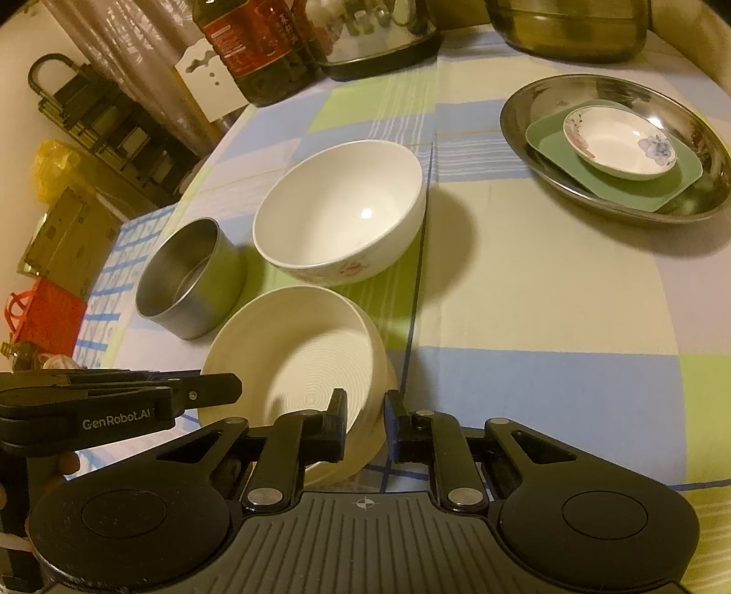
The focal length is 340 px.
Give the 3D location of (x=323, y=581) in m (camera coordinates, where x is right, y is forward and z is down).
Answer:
(-0.006, 0.037, 0.037)

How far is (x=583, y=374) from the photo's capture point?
15.8 cm

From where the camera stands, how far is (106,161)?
1440 mm

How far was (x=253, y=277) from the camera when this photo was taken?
0.987ft

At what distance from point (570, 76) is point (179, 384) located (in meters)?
0.414

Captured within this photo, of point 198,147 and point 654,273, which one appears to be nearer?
point 654,273

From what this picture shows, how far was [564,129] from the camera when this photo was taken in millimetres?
213

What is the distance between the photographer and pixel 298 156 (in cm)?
38.7

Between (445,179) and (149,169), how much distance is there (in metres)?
2.274

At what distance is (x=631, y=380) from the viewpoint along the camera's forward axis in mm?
143

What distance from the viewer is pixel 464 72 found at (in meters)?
0.361

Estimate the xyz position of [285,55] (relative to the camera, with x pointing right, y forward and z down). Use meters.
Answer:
(-0.137, 0.457, -0.452)

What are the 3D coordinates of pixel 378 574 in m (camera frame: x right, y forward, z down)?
(0.002, 0.040, 0.038)

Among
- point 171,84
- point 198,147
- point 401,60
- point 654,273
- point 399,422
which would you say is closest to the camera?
point 399,422

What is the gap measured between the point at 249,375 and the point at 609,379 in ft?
0.684

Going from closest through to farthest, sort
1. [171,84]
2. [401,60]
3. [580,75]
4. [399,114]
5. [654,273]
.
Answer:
1. [654,273]
2. [580,75]
3. [399,114]
4. [401,60]
5. [171,84]

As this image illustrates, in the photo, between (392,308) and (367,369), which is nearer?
(367,369)

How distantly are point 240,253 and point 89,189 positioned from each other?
186.8cm

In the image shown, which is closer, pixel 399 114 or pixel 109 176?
pixel 399 114

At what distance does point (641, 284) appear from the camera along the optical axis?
0.534 feet

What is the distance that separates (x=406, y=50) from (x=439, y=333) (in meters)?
0.461

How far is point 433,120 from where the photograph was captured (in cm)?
32.7

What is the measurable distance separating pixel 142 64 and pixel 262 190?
196.2 cm
